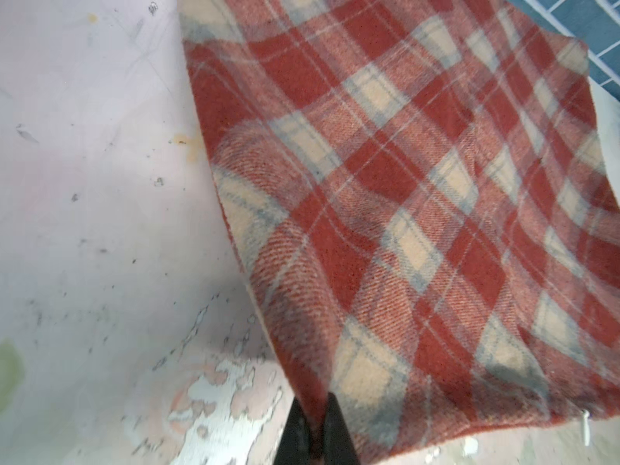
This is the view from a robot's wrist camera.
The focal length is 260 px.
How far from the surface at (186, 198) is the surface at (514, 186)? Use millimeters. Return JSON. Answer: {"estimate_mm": 283}
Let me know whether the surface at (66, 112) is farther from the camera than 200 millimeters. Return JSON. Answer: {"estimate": false}
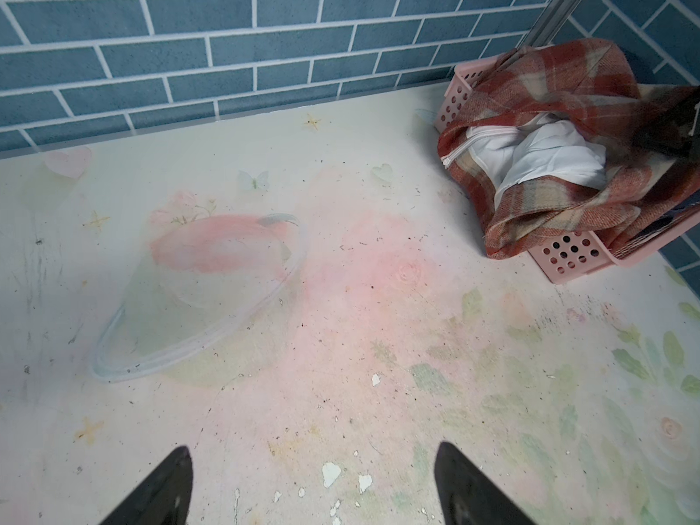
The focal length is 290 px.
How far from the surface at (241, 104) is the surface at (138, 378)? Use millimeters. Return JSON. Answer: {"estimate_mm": 402}
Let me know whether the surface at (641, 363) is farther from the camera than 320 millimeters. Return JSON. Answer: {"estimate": true}
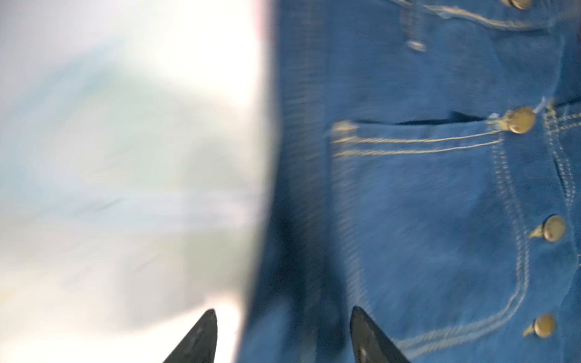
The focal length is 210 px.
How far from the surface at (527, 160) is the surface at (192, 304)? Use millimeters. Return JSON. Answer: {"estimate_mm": 224}
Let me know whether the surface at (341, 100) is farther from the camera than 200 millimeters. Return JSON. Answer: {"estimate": false}
